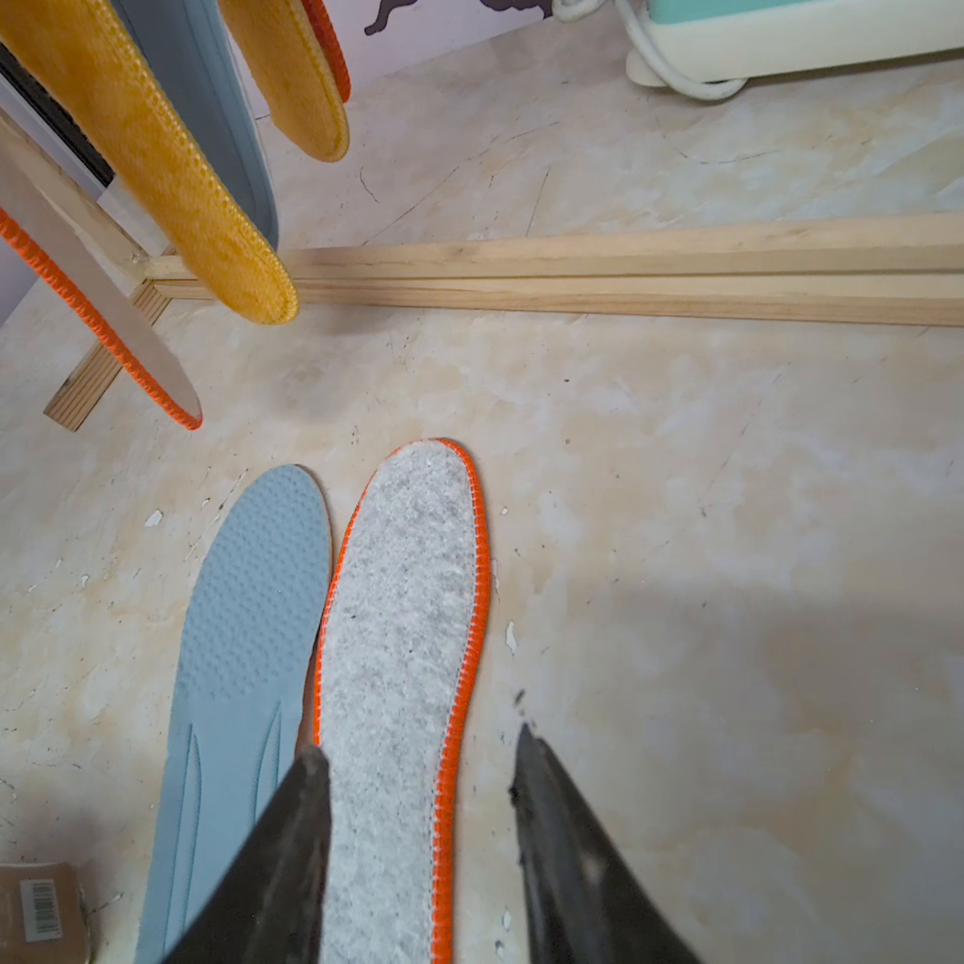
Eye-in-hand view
**Estimate the left/right move needed to align the gripper with the grey-blue insole @ (259, 590). In mm, please. Roughly is fine.**
Just about 81 millimetres left.

**What distance along the pointing axis separates the jaws from the grey-blue insole @ (259, 590) in mm? Roughly is fine.**
148 millimetres in the pointing direction.

